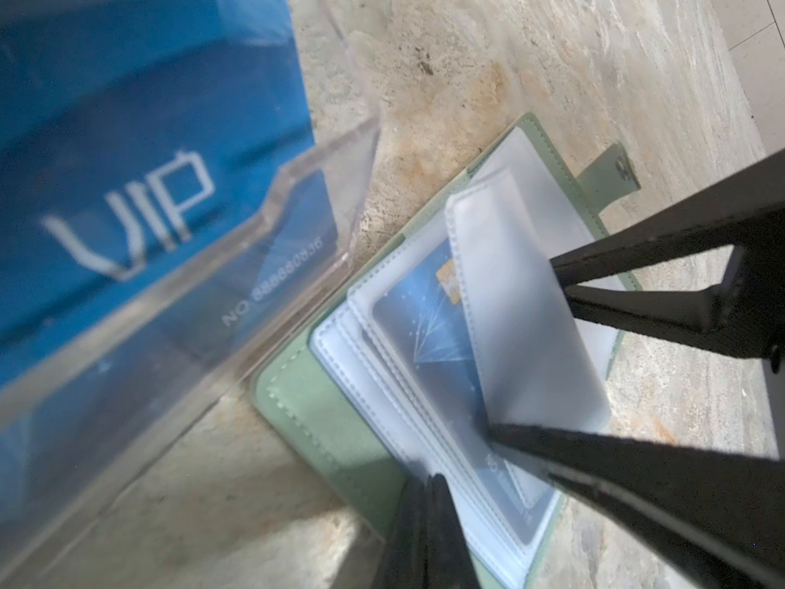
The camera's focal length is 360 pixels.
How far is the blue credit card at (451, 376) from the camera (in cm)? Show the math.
Actual size ≈ 8.2 cm
Edges: (408, 273), (522, 542)
Size in pixels = √((522 - 408)² + (542 - 273)²) = 292 px
Depth = focal length × actual size / size in pixels = 360 × 8.2 / 292 = 10.1 cm
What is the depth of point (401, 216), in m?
0.119
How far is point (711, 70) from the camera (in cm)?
41.5
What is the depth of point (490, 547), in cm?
10.3
